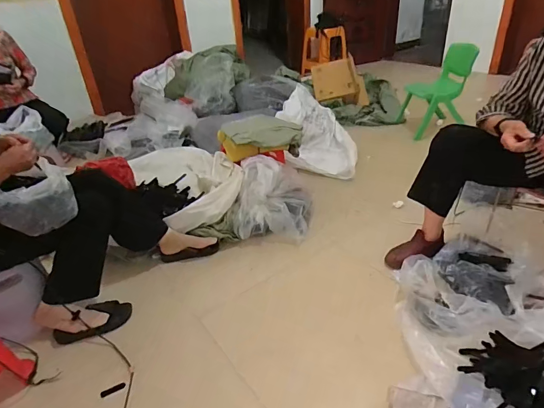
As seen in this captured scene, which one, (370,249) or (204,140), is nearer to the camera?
(370,249)

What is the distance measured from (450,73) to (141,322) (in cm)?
207.6

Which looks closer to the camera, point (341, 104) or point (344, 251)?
point (344, 251)

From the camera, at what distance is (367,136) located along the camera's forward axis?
2.280 meters

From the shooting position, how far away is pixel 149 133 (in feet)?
7.210

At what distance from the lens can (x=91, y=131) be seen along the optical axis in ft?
7.508

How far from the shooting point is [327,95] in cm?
242.7

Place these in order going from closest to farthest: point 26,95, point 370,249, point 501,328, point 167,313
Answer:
point 501,328, point 167,313, point 370,249, point 26,95

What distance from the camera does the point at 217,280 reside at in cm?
124.0

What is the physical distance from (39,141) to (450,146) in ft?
6.743

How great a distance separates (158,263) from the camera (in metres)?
1.382

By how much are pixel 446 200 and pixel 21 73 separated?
2570mm

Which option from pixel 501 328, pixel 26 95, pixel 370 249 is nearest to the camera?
pixel 501 328

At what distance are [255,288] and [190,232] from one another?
34.1 centimetres

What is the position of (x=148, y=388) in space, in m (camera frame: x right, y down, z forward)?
(-0.311, 0.467, 0.932)

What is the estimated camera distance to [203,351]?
1.035 m

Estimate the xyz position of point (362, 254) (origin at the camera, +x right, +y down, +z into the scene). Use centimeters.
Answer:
(32.5, 18.1, 132.6)

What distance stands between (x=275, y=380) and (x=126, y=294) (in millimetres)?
548

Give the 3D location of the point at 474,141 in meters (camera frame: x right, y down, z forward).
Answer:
(0.613, -0.190, 1.117)

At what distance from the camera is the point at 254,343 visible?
1065mm

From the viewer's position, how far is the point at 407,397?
881mm

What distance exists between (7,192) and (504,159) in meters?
1.442

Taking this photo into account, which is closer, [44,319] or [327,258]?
[44,319]
